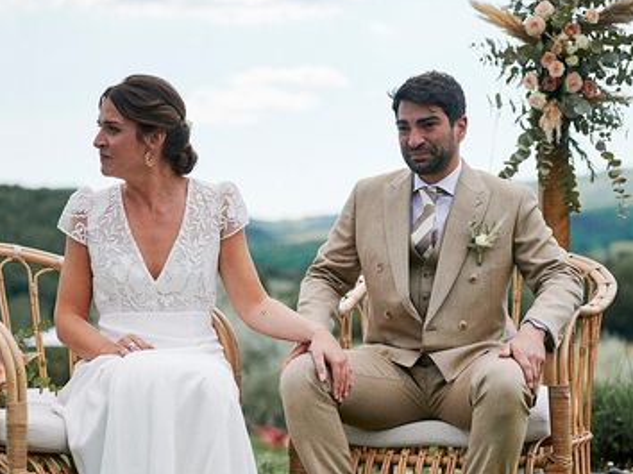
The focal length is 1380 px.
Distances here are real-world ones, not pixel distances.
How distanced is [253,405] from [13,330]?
8.72 metres

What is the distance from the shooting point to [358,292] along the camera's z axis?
5.28m

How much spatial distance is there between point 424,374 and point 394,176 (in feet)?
2.51

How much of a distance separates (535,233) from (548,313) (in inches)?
16.4

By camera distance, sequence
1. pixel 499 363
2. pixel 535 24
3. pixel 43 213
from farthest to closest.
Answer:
pixel 43 213, pixel 535 24, pixel 499 363

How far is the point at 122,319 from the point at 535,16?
2.29 meters

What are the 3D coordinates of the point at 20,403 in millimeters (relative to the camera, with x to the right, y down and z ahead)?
(-904, 509, 4238)

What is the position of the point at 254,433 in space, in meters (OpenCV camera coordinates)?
(-0.60, 1.91, 13.33)

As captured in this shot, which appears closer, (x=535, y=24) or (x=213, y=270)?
(x=213, y=270)

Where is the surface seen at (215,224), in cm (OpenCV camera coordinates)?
(-35, -4, 480)

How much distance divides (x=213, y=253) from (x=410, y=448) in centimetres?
96

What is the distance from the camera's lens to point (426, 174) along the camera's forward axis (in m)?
4.98

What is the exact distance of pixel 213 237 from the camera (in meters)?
4.78

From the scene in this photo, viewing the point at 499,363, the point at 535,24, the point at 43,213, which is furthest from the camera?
the point at 43,213

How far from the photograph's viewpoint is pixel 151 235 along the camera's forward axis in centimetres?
476

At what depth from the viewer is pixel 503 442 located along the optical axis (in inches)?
175

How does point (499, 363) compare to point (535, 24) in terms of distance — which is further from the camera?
point (535, 24)

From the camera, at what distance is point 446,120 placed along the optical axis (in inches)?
192

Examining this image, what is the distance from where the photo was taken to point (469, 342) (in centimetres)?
484

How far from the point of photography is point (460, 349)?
4.79m

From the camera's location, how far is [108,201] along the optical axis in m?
4.80

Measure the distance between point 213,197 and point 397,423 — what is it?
3.33ft

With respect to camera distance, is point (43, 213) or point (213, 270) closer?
point (213, 270)
